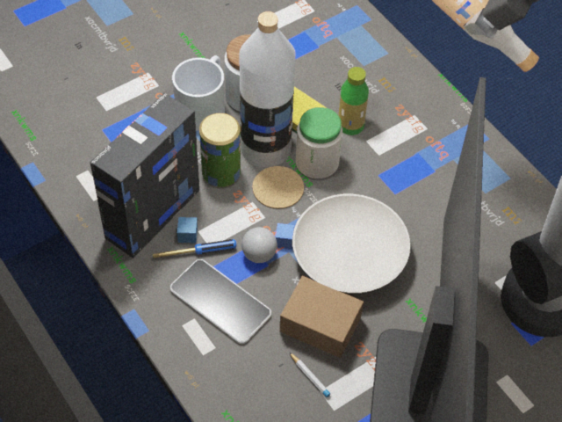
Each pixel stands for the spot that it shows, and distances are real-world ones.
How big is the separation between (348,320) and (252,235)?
209 mm

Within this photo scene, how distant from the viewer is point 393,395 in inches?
64.58

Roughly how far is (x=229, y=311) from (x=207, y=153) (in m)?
0.26

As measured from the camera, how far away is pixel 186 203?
1.84 metres

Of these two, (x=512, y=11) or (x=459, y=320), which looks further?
(x=512, y=11)

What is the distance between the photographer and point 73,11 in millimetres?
2088

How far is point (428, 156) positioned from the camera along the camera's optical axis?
191.0cm

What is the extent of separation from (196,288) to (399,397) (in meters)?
0.36

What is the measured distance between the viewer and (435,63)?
125.12 inches

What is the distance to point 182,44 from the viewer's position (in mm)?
2047

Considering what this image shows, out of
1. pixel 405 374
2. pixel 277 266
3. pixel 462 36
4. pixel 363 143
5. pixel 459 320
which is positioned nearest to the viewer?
pixel 459 320

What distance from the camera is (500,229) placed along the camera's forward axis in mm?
1826

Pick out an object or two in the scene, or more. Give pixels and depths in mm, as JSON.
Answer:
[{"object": "ball", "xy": [259, 244], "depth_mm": 1736}, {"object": "phone", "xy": [220, 301], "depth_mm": 1727}]

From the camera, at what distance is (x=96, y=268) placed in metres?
1.77

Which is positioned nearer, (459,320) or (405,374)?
(459,320)

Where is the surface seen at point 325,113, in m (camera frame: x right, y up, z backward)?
(0.073, 0.159, -1.816)

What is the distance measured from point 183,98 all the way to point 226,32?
25.0 centimetres

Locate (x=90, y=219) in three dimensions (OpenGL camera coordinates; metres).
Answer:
(-0.314, -0.014, -1.819)
